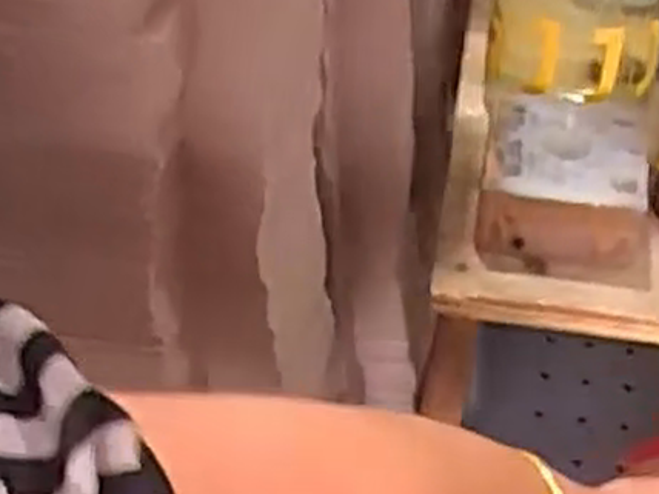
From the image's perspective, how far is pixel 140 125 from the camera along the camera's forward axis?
35.9cm

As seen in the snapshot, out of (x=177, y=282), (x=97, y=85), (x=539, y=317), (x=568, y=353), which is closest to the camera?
(x=97, y=85)

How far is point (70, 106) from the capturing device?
358 mm

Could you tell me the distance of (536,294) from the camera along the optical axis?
515 millimetres

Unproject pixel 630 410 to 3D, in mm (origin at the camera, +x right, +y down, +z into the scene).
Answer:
(181, 98, 709)

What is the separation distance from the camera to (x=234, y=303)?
17.60 inches

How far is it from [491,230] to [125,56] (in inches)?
9.32

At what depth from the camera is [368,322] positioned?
2.221ft

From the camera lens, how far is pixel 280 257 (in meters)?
0.457

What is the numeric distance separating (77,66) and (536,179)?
234mm

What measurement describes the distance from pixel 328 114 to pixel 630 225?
152 millimetres

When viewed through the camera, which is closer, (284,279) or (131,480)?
(131,480)

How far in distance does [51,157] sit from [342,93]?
9.03 inches

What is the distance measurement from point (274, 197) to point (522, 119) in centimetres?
16.3

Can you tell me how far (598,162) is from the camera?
0.527m

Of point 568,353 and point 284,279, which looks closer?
point 284,279

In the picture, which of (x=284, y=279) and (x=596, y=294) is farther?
(x=596, y=294)

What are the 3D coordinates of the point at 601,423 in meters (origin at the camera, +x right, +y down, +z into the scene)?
(0.161, 0.105, 0.701)

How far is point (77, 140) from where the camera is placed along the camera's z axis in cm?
36.8

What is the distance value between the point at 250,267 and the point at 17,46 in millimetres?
127

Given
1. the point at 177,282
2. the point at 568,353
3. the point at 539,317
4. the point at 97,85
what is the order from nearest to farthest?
the point at 97,85 → the point at 177,282 → the point at 539,317 → the point at 568,353

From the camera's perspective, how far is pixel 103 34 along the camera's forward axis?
0.334 metres

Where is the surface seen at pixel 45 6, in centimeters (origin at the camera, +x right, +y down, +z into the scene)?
(-7.7, -6.5, 33.2)
